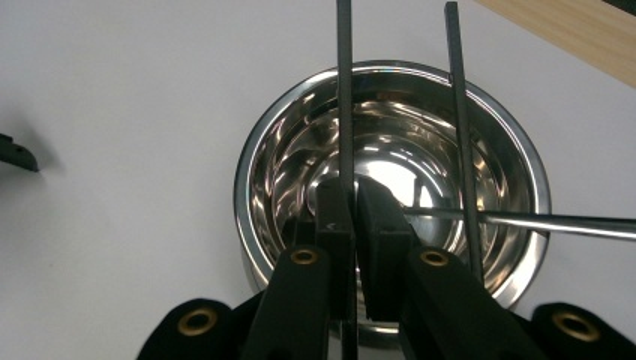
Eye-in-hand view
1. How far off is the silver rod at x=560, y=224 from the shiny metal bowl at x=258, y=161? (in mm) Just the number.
129
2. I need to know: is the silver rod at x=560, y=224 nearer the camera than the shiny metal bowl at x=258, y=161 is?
yes
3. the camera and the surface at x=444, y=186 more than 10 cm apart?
yes
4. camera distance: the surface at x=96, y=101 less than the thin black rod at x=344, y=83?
no
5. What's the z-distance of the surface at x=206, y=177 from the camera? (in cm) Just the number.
20.9
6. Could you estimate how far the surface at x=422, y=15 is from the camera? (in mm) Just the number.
256
